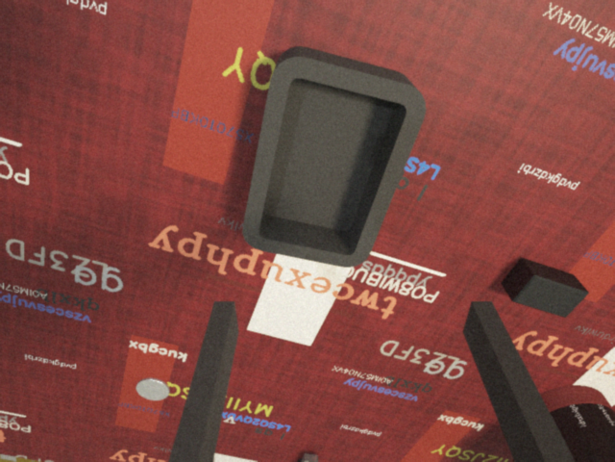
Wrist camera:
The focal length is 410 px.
### Estimate how much forward motion is left before the fingertips draw level with the coin at column 153, row 389.
11 cm.

### In the left-right direction, how far is the block at column 544, row 288 from the fingers?
Right by 12 cm.

### need to line the fingers up with the spot at column 63, row 15, which way, left or right?
Left.

